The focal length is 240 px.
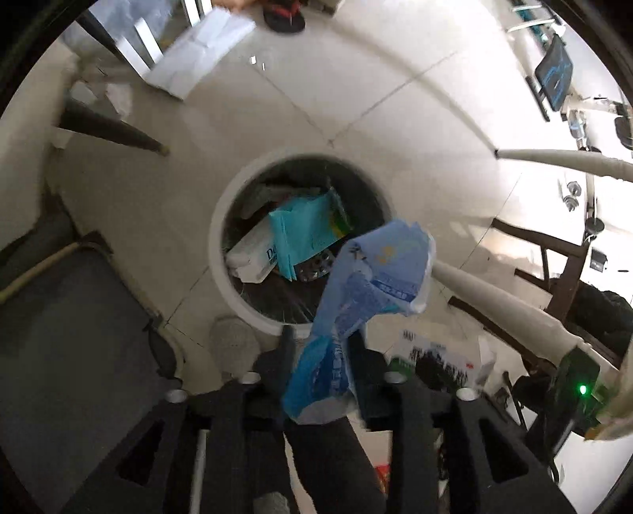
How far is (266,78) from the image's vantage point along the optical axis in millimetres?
409

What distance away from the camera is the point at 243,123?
1.422 ft

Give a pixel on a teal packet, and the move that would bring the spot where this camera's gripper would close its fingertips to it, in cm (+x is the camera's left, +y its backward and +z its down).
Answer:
[305, 233], offset (1.7, -19.0, -8.0)

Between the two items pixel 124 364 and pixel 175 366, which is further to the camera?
pixel 175 366

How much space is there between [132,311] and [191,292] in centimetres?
15.8

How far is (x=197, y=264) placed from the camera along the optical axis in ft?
1.650

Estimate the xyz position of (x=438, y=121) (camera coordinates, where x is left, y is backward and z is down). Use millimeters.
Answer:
(-347, -548, -426)

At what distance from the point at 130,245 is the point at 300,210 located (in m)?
0.434

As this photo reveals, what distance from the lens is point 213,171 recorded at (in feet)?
1.477

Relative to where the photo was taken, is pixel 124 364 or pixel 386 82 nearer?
pixel 124 364

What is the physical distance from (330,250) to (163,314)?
1.442 feet

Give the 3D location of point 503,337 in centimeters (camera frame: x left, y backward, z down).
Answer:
(-55.7, -55.5, 20.6)

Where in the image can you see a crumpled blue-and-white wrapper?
[364, 301]

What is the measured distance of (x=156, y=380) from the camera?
40.1 cm

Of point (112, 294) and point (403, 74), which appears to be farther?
point (403, 74)

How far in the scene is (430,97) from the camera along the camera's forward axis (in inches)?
20.33

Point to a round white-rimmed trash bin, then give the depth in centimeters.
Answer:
(218,253), 26.4 centimeters

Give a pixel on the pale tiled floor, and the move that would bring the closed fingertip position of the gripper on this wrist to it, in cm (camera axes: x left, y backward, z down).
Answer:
(356,99), offset (-9.2, -34.7, -44.0)

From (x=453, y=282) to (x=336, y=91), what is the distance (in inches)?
20.53

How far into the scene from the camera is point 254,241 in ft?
0.990

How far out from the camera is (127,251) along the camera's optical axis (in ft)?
1.441
